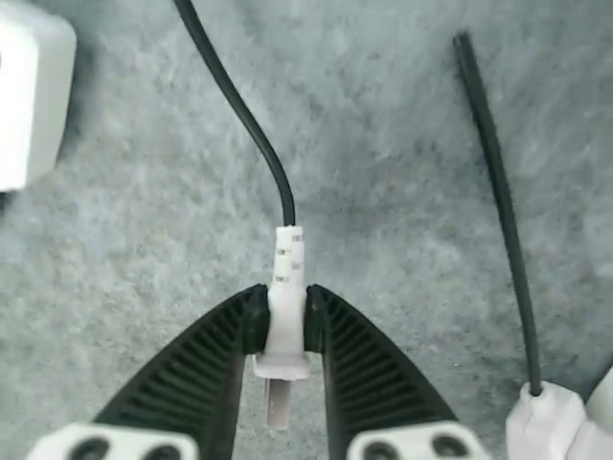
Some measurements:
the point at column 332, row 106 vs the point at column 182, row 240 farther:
the point at column 182, row 240
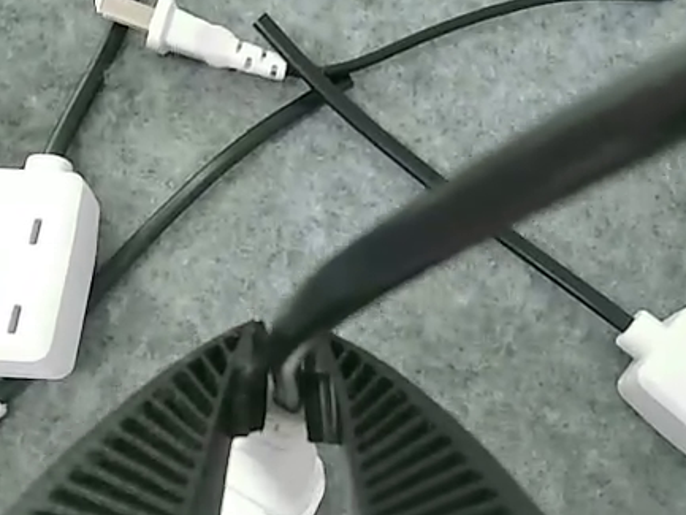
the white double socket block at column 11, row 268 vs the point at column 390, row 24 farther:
the point at column 390, row 24
